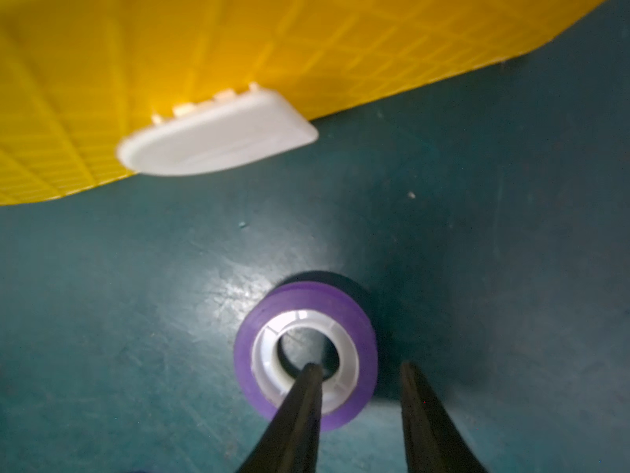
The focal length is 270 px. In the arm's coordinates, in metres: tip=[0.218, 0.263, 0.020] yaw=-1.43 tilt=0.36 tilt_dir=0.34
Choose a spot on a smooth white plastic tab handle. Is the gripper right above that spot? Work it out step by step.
Smooth white plastic tab handle: at (174, 151)
Spot straight below the gripper: (363, 383)
Gap right in the picture: about -0.046 m
Gap up in the picture: about 0.071 m
Picture right, in the arm's axes = (cos(yaw), sin(yaw)) = (cos(-1.43), sin(-1.43)) = (0.140, -0.990)
Picture up, in the arm's axes = (-sin(yaw), cos(yaw)) = (0.990, 0.140)
Move = gap right * picture right + gap up * picture up = -0.046 * (0.140, -0.990) + 0.071 * (0.990, 0.140) = (0.064, 0.055) m
New position = tip + move = (0.218, 0.263) + (0.064, 0.055) = (0.282, 0.318) m
Length of the move = sqrt(0.064^2 + 0.055^2) = 0.084 m
Lined up (within 0.02 m)? 0.084 >= 0.02, so no
